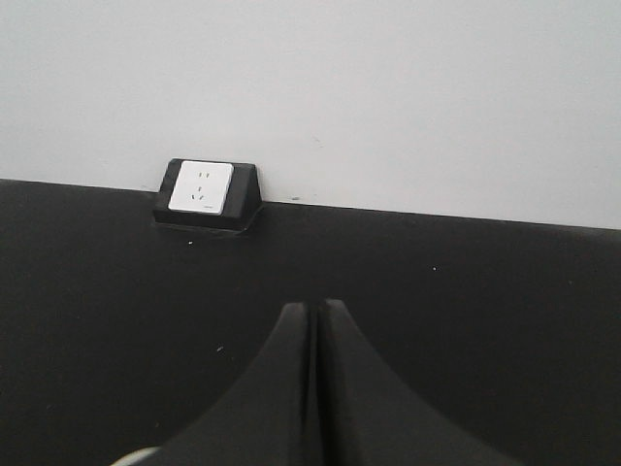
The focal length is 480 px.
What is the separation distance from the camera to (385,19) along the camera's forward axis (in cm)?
60.0

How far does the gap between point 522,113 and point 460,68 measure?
100 millimetres

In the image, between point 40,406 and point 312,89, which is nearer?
point 40,406

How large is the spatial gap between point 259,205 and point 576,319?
1.563ft

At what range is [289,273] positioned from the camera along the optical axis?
640 mm

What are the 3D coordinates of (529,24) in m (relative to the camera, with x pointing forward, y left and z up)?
(0.562, -0.251, 0.225)

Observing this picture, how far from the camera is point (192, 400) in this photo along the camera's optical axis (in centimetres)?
47.8

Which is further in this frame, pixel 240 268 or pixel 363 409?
pixel 240 268

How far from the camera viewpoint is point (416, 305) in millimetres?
575

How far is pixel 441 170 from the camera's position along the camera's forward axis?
0.695 m

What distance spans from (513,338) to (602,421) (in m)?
0.111

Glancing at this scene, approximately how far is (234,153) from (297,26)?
228 mm

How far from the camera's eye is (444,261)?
0.642 metres

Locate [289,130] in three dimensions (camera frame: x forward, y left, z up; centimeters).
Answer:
(72.0, 3.5, 13.1)

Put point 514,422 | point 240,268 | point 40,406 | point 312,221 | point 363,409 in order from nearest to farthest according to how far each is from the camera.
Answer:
point 363,409
point 514,422
point 40,406
point 240,268
point 312,221

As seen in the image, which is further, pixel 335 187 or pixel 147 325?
pixel 335 187

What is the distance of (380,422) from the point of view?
72 mm

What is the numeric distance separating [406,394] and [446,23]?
588 millimetres

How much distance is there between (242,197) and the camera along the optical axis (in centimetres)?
73.7

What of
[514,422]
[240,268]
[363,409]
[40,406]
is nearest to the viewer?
[363,409]

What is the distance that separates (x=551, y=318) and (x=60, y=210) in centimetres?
75.3

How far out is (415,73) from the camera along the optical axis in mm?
627

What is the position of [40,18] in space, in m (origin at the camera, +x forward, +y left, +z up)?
(0.718, 0.406, 0.297)
